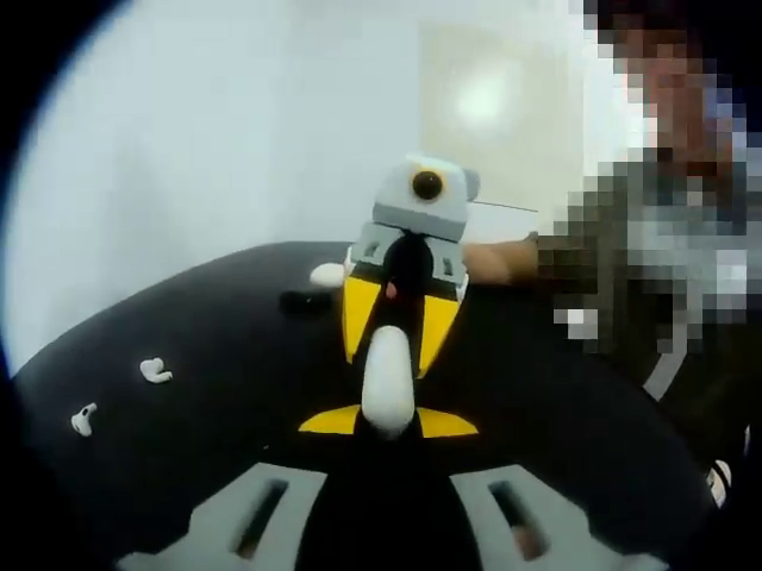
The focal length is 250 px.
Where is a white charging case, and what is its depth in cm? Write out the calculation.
Position in the image: (387, 377)
Edge pixels: (363, 382), (412, 382)
Size in pixels = 412 - 363 = 49 px
True size ≈ 2.1 cm
Distance = focal length × true size / size in pixels = 250 × 2.1 / 49 = 10.7 cm
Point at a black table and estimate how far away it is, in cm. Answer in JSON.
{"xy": [214, 345], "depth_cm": 17.4}
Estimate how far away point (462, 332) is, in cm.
21.8
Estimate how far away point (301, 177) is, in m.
0.738
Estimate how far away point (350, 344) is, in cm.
11.4
